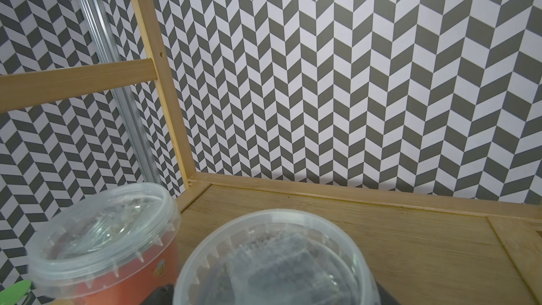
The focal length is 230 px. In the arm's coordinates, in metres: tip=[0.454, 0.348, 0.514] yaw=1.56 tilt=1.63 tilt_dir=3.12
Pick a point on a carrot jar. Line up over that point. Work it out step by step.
Carrot jar: at (102, 253)
Where the gripper would land: below the picture
Error right in the picture ≈ -0.066 m
Error up in the picture ≈ 0.010 m
Picture right, in the arm's axes = (cos(yaw), sin(yaw)) = (cos(1.56), sin(1.56)) = (0.011, 1.000)
Picture up, in the arm's axes = (-sin(yaw), cos(yaw)) = (-1.000, 0.011)
Move = error right * picture right + error up * picture up = -0.066 * (0.011, 1.000) + 0.010 * (-1.000, 0.011) = (-0.011, -0.066) m
New position = tip + move = (0.454, 0.348) + (-0.011, -0.066) = (0.443, 0.282) m
Distance to move = sqrt((-0.011)^2 + (-0.066)^2) = 0.067 m
Already lined up (within 0.02 m)? 0.067 >= 0.02, so no
